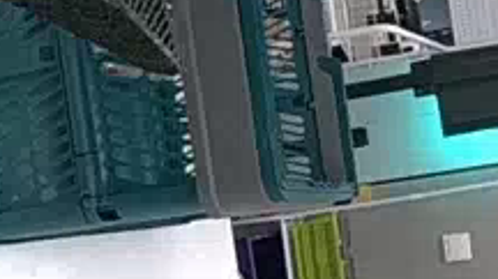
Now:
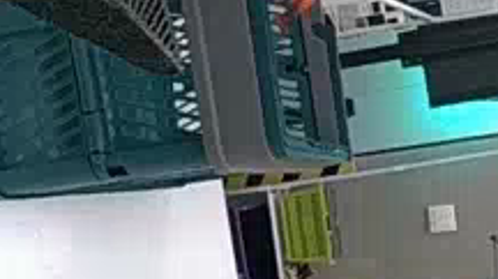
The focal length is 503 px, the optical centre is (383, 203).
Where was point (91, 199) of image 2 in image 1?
[90, 238]
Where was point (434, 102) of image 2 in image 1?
[448, 130]
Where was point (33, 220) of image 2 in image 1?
[28, 261]
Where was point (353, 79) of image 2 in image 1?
[366, 109]
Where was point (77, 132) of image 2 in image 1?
[71, 173]
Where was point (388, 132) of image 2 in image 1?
[402, 160]
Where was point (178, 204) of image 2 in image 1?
[183, 239]
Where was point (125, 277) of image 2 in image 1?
out of view
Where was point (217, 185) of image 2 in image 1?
[225, 219]
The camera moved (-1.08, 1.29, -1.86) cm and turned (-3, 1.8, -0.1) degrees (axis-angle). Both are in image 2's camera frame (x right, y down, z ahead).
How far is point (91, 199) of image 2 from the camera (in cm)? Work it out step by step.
In image 1: (90, 238)
Lens distortion: small
With the camera's turn undone = (90, 238) rotated by (3, -1.8, 0.1) degrees = (69, 211)
Parallax in x = 69 - 91 = -22 px
Pixels from centre = 69 - 383 = -314 px
Depth = (focal length · move right - pixels from centre · move ahead) / parallax = (503 · (-1.08) - (-314) · (-1.86)) / (-22) = (-543.24 - 584.04) / (-22) = -1127.28 / (-22) = 51.2 cm
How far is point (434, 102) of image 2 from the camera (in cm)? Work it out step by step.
In image 1: (448, 130)
Lens distortion: small
With the camera's turn undone = (448, 130) rotated by (3, -1.8, 0.1) degrees = (433, 103)
Parallax in x = 433 - 434 = -1 px, too small to triangulate
Depth ≈ 171.4 cm
